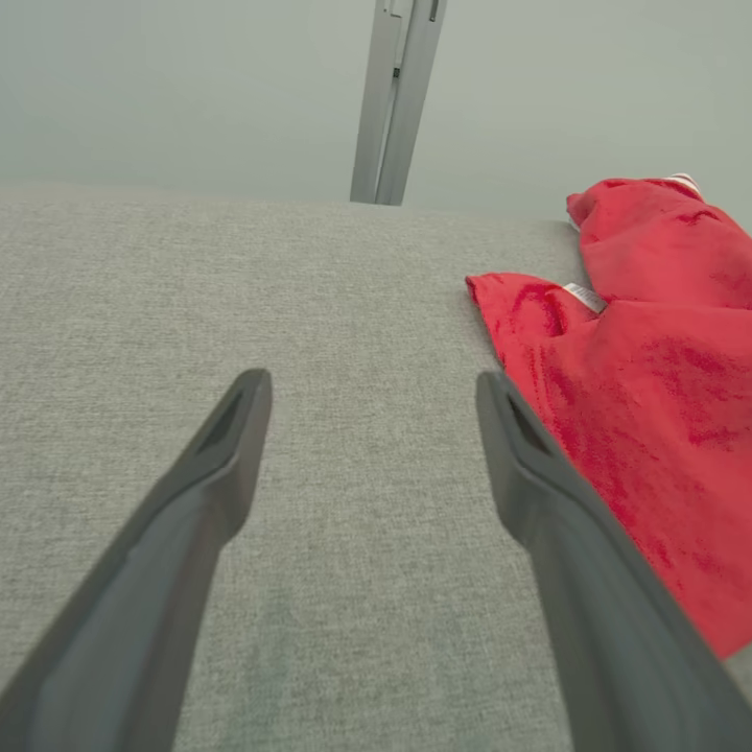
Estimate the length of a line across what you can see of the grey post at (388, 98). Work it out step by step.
Physical span: about 7.8 cm
Edge pixels: (362, 95), (423, 104)
Span in the image = sqrt((423 - 362)^2 + (104 - 95)^2) = 62 px
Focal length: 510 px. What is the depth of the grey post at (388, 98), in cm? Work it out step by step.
Distance from the camera = focal length * physical span / span in the image = 510 * 7.8 / 62 = 64.2 cm
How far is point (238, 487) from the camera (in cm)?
8.3
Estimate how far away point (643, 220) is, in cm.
29.6
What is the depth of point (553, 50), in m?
0.61
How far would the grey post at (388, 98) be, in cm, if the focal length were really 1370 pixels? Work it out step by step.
Distance from the camera = focal length * physical span / span in the image = 1370 * 7.8 / 62 = 172.4 cm
